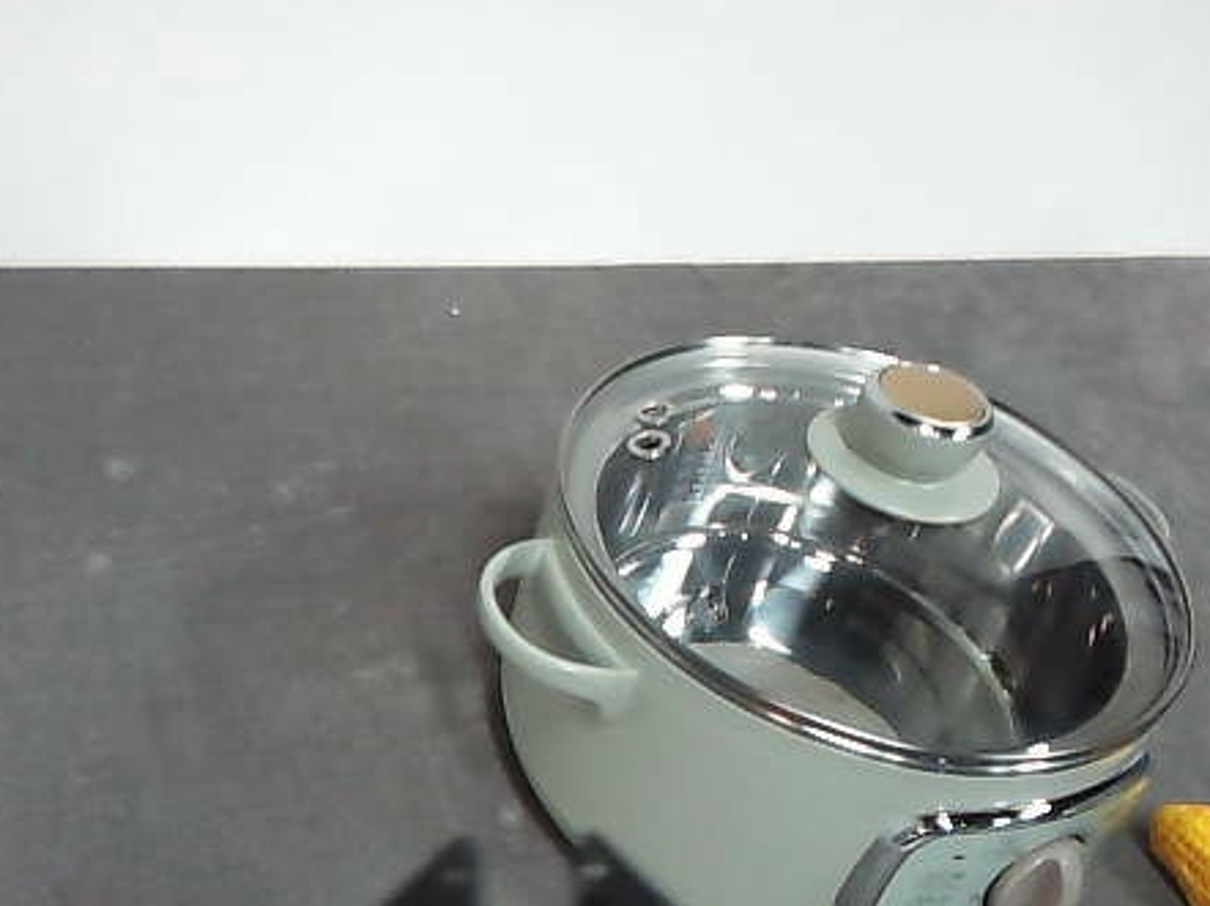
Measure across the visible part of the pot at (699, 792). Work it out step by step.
Physical size ≈ 22.5 cm
Edge pixels: (556, 479), (1115, 829)
Size in the image = √((1115 - 556)² + (829 - 479)²) = 660 px
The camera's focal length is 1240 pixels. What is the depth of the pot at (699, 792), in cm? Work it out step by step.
Distance = focal length · physical size / size in the image = 1240 · 22.5 / 660 = 42.3 cm
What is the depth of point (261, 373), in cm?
70.0
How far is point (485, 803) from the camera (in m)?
0.51
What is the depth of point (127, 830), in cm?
47.0
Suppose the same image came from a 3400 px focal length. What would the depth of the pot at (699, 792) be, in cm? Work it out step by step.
Distance = focal length · physical size / size in the image = 3400 · 22.5 / 660 = 115.9 cm
